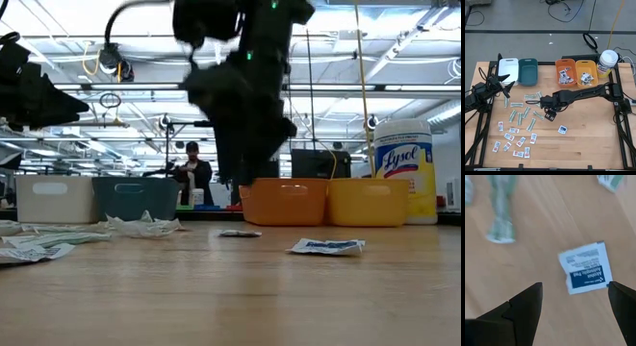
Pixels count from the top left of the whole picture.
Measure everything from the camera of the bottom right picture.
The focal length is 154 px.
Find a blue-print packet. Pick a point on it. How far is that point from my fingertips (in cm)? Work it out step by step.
Where the fingertips would meet: at (575, 287), depth ≈ 10.9 cm
Blue-print packet: at (586, 267), depth ≈ 16.0 cm
Ahead = object depth − fingertip depth = 16.0 − 10.9 = 5.1 cm
Right of the fingertips ≈ 1.7 cm
Down from the fingertips ≈ -1.2 cm
Straight-line distance = √(ahead² + right² + down²) = √(5.1² + 1.7² + (-1.2)²) = 5.5 cm
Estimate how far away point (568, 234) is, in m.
0.157
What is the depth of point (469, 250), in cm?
16.5
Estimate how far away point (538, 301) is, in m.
0.092
